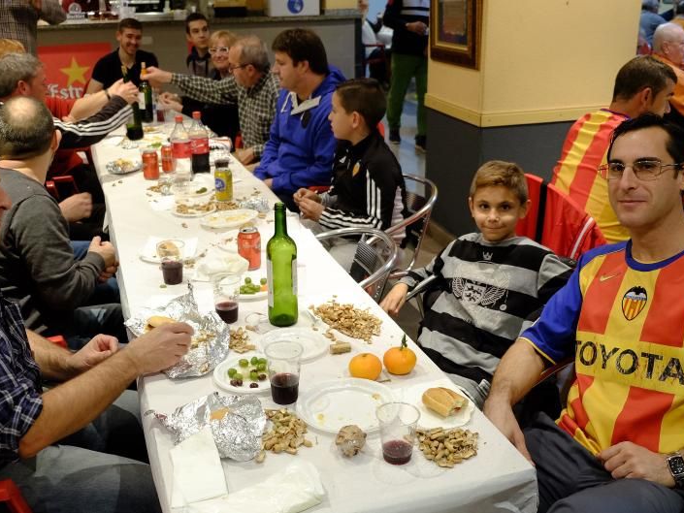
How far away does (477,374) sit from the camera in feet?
7.06

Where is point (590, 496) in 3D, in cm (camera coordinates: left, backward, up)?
(-55, -158, -53)

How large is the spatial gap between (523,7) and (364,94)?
145 centimetres

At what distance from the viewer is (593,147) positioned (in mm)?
3153

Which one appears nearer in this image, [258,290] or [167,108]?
[258,290]

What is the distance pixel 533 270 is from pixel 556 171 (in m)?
1.33

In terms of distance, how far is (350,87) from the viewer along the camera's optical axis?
124 inches

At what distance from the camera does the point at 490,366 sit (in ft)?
7.10

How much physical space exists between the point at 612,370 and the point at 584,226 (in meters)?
0.85

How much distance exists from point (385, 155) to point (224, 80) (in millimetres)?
2502

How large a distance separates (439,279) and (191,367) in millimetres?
1022

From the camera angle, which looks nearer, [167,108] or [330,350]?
[330,350]

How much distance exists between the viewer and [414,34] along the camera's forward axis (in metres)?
7.25

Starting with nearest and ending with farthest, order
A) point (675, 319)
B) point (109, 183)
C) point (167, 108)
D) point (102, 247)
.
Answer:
point (675, 319) < point (102, 247) < point (109, 183) < point (167, 108)

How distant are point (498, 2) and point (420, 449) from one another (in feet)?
10.5

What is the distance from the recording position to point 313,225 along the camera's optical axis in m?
3.45

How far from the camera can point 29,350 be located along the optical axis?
187cm

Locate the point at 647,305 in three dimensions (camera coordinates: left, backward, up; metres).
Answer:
(-0.73, -1.71, -0.12)

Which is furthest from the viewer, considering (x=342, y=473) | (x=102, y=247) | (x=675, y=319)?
(x=102, y=247)

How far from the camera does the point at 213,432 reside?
1.47m

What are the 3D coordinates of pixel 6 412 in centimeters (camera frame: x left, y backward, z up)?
(68, -143, -32)

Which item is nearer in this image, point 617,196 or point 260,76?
point 617,196

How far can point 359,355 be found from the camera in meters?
1.75
